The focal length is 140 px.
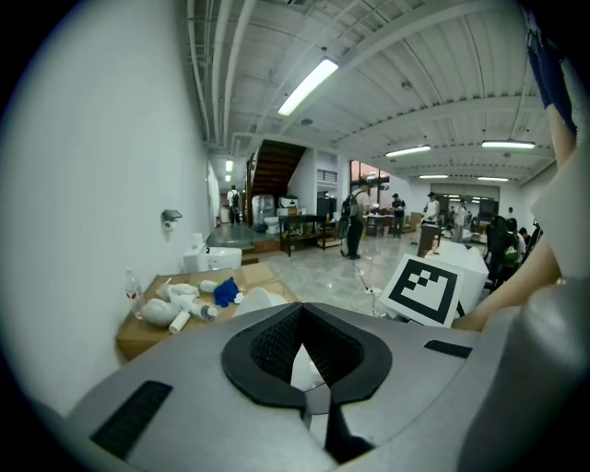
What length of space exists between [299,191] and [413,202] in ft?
15.272

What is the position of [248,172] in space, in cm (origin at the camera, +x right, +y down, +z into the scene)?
(-169.0, -209.9, 428.5)

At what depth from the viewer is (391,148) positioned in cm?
315.2

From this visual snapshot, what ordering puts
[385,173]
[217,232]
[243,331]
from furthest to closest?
1. [385,173]
2. [217,232]
3. [243,331]

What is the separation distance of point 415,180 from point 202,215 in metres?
7.189

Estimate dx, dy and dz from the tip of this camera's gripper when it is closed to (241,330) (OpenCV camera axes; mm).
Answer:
(-39, -2, -46)

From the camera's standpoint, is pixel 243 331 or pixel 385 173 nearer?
pixel 243 331

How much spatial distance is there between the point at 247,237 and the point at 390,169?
552.1 centimetres

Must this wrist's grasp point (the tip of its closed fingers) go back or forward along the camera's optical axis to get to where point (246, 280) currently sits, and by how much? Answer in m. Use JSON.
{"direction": "forward", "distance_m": 0.655}

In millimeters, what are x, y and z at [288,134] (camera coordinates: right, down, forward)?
(-262, -2407, 2880)

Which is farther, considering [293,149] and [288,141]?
[293,149]

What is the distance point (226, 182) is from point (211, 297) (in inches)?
198.13

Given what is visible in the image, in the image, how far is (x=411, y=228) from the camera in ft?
15.615

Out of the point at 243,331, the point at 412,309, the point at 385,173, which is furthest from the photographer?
the point at 385,173

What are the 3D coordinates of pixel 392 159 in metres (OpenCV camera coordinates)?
(2.942, -2.400, 3.627)

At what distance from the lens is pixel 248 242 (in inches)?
118.75

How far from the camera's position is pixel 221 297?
22.31 inches

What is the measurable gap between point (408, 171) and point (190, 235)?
22.238 ft

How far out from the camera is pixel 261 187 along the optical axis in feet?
14.530

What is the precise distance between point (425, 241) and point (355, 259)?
1705mm

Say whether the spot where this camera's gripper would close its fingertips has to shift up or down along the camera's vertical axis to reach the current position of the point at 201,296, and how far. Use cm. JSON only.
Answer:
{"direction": "down", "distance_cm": 25.4}

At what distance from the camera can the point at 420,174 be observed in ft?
13.459

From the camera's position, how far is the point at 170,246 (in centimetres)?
95.4

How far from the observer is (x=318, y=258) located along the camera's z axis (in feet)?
9.170

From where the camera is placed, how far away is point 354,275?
6.825 feet

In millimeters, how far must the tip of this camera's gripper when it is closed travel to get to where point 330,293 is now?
1722

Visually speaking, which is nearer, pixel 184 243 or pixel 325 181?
pixel 184 243
